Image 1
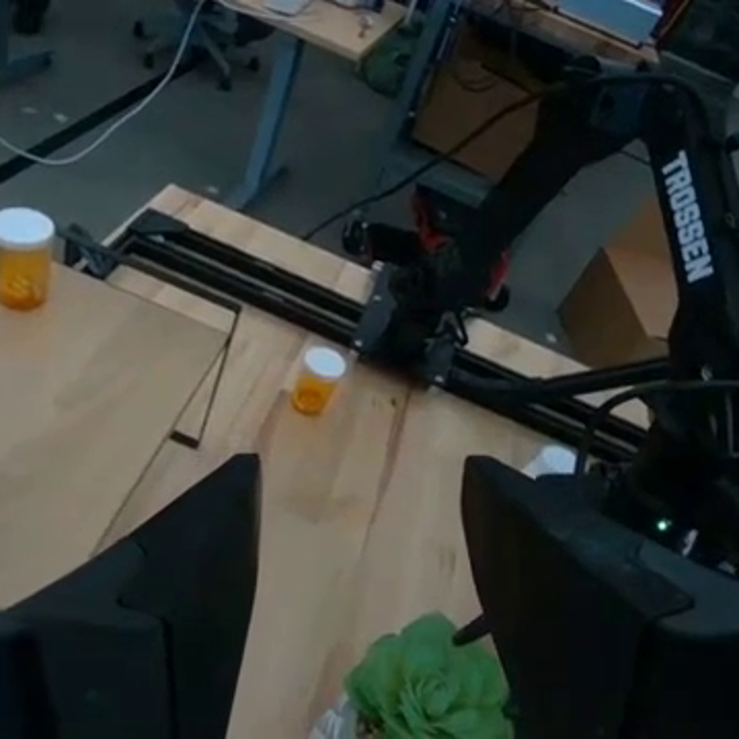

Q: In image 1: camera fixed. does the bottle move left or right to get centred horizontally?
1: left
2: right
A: 2
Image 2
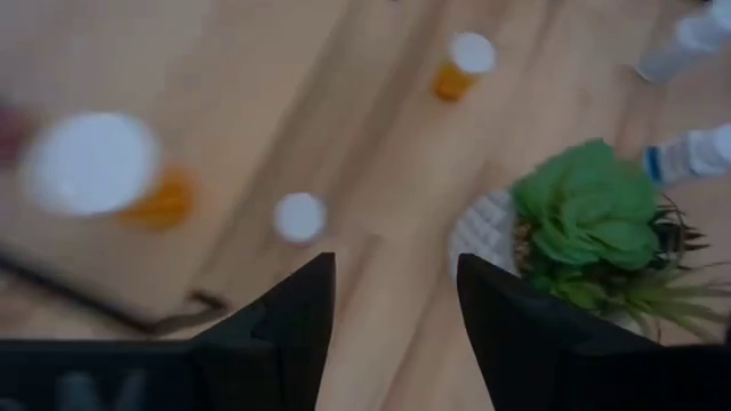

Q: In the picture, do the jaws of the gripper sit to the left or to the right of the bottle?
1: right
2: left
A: 2
